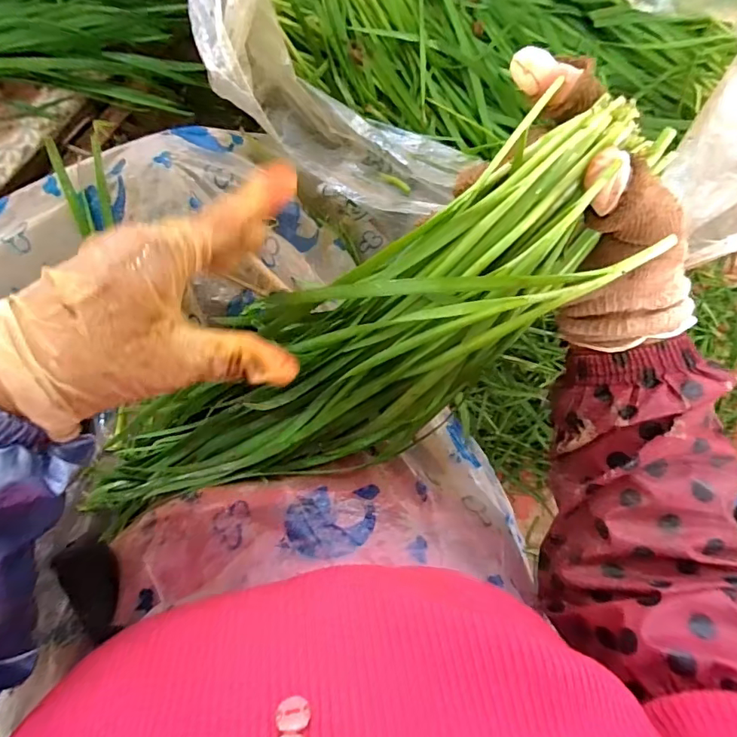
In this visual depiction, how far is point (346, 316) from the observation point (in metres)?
0.28

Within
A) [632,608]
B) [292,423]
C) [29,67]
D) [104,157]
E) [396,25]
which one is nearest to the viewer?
[632,608]

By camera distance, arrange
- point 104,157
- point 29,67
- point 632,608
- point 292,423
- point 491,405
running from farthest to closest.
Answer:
point 491,405
point 29,67
point 104,157
point 292,423
point 632,608

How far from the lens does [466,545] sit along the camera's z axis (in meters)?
0.30

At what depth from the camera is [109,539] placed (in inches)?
12.00

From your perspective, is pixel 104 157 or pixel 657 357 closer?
pixel 657 357

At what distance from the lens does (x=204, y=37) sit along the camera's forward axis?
380mm

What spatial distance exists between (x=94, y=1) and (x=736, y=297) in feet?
3.15

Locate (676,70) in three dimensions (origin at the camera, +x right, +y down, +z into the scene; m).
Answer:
(0.309, -0.299, 0.482)

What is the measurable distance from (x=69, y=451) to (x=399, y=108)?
41.1 cm

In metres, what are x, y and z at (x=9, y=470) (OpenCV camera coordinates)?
(-0.131, 0.037, 0.176)

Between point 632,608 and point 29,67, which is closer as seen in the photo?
point 632,608

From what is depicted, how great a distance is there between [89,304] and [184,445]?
177 mm

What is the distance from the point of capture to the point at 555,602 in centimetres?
31.3

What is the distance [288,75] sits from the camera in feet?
1.33

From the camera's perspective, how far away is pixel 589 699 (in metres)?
0.19

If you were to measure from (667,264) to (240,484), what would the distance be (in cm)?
27.2

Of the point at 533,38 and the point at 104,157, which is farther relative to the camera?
the point at 533,38

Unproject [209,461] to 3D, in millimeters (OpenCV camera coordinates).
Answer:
(-108, 63, 326)

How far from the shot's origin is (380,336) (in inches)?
10.46

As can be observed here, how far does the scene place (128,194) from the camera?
0.34m

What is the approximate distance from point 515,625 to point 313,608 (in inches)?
3.69

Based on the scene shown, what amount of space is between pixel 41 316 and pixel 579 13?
556mm
